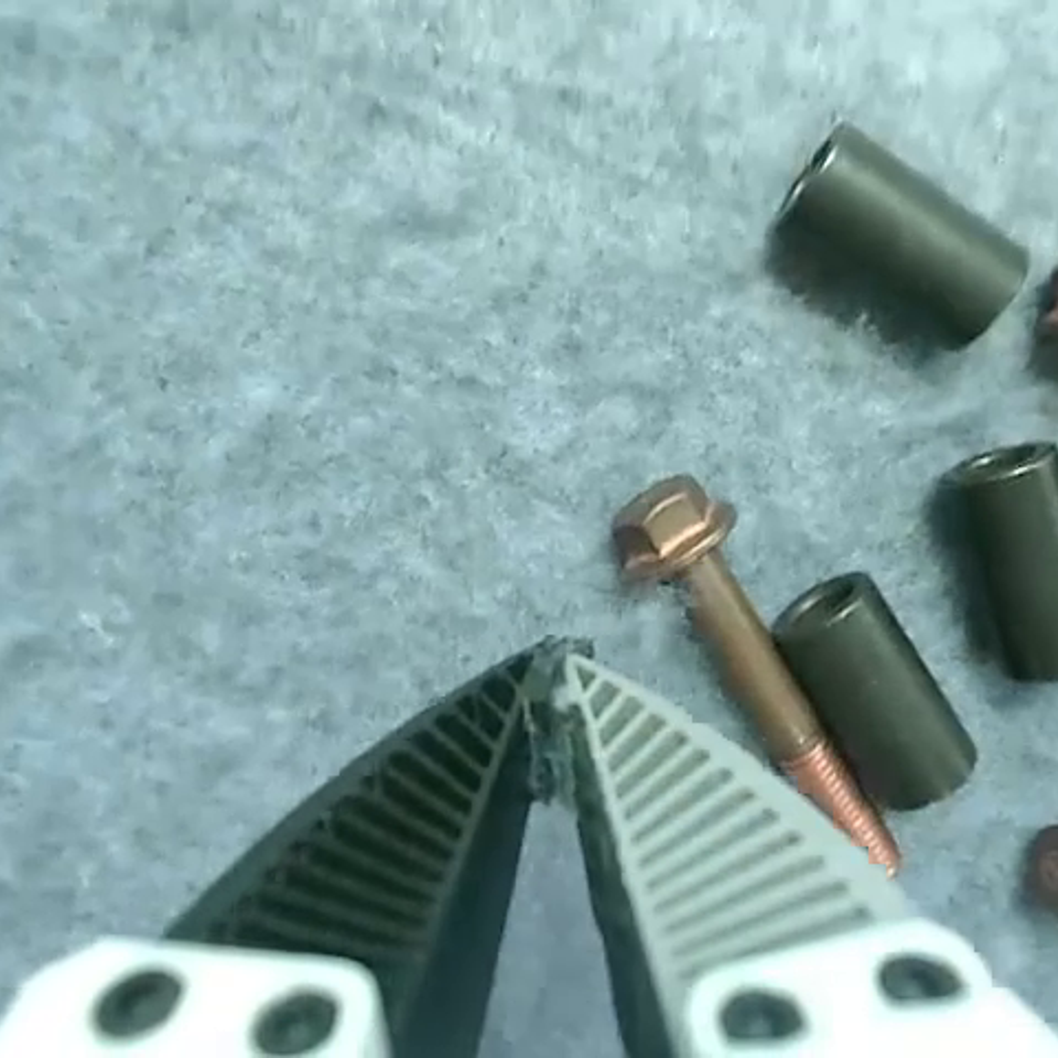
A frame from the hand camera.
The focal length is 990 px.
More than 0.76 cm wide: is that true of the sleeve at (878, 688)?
yes
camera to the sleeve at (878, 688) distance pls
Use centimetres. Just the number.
15.0
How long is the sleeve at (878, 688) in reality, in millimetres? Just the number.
37
